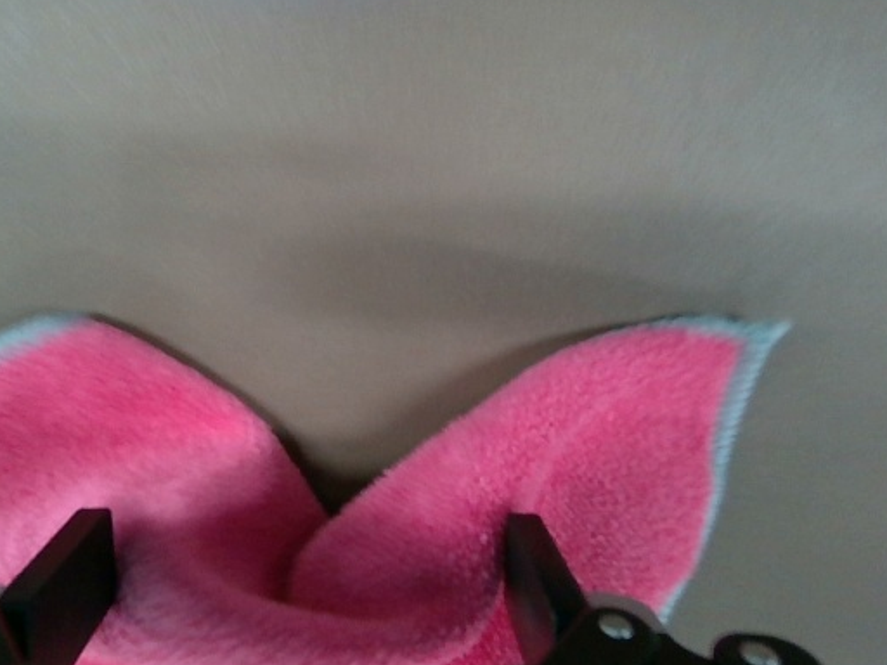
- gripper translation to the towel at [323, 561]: right: 0.1 in, down: 0.1 in and back: 0.4 in
